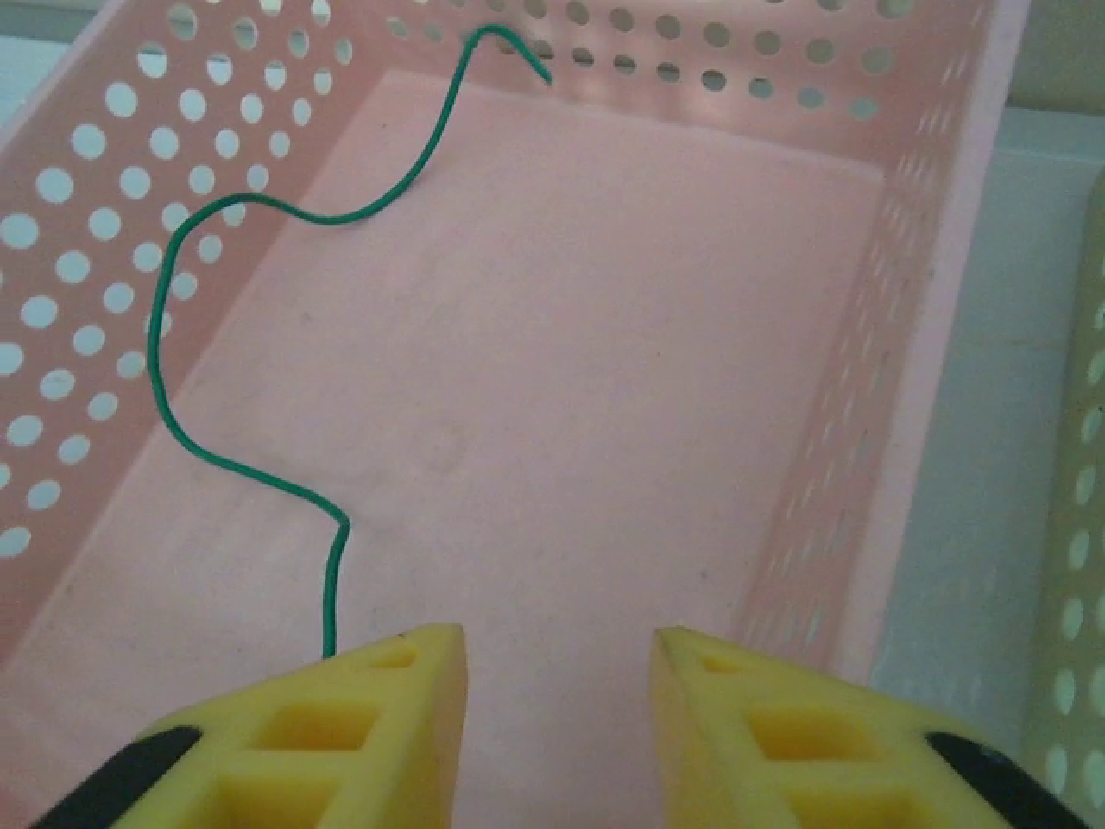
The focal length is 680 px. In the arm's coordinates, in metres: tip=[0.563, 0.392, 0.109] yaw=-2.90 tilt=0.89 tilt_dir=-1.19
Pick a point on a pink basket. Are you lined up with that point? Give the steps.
Pink basket: at (608, 387)
Going straight down, the gripper lands at: (613, 679)
Gap right in the image ≈ 0.001 m
Gap up in the image ≈ 0.079 m
Image right, in the arm's axes = (cos(yaw), sin(yaw)) = (cos(-2.90), sin(-2.90)) = (-0.971, -0.239)
Image up, in the arm's axes = (-sin(yaw), cos(yaw)) = (0.239, -0.971)
Move = gap right * image right + gap up * image up = 0.001 * (-0.971, -0.239) + 0.079 * (0.239, -0.971) = (0.018, -0.077) m
Goal = tip + move = (0.563, 0.392) + (0.018, -0.077) = (0.581, 0.315) m
Length of the move = sqrt(0.018^2 + (-0.077)^2) = 0.079 m
Lined up (within 0.02 m)? 0.079 >= 0.02, so no
